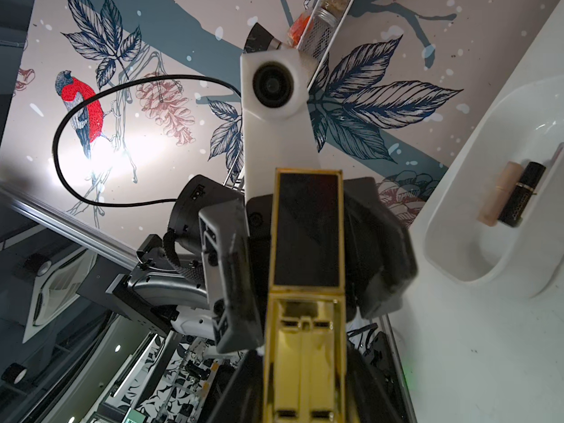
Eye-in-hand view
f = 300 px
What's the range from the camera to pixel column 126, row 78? 69.6 centimeters
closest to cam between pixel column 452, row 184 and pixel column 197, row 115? pixel column 452, row 184
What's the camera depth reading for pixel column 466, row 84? 58.7 centimeters
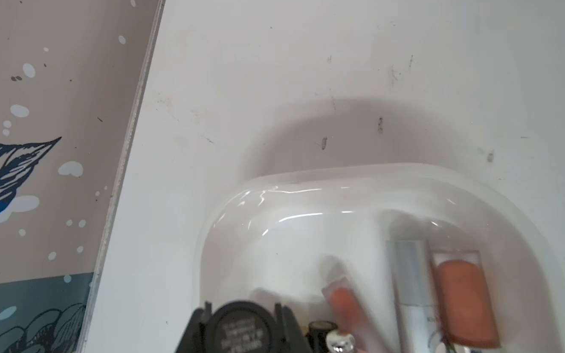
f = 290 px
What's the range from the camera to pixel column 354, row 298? 18.7 centimeters
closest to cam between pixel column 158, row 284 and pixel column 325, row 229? pixel column 325, row 229
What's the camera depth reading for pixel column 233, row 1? 27.2 centimeters
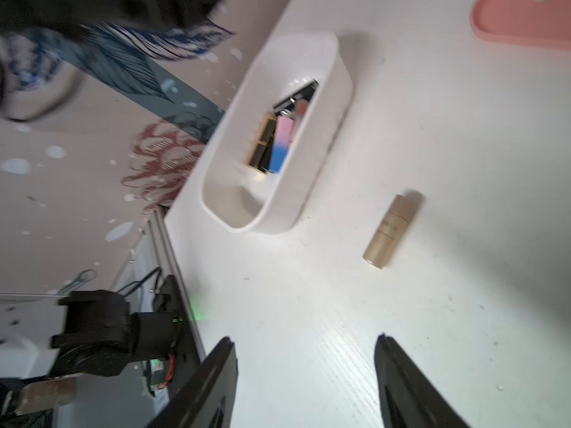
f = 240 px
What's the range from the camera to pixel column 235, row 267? 36.4 centimeters
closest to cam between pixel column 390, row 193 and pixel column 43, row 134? pixel column 390, row 193
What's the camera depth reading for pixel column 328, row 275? 25.7 centimeters
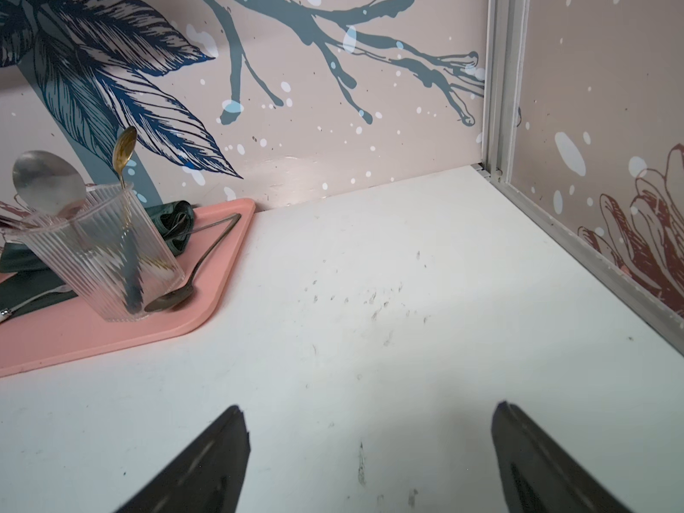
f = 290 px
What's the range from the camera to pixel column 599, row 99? 27.4 centimeters
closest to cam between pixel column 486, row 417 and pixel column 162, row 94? pixel column 486, row 417
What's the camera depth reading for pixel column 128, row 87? 45.0 centimeters
